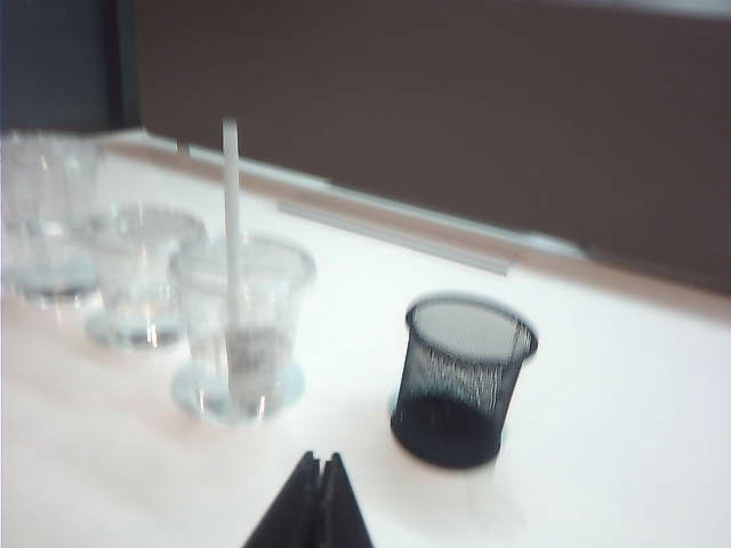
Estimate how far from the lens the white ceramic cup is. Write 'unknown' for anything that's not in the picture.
unknown

